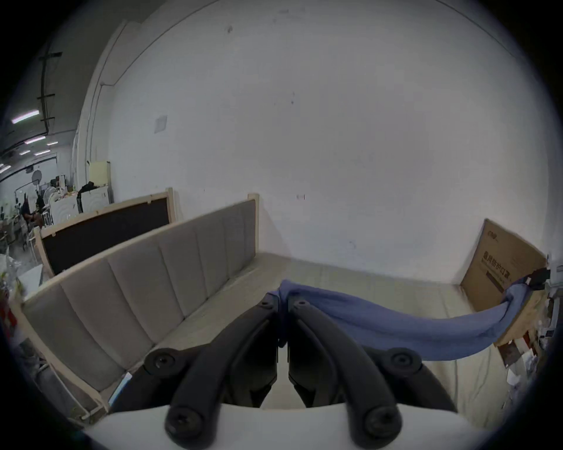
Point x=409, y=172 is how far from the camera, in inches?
25.9 in

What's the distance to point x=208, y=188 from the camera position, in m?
1.105 m

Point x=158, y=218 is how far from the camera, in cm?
114.2 cm

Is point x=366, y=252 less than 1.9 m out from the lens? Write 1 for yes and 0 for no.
1

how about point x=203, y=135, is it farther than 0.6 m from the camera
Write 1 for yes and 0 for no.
1

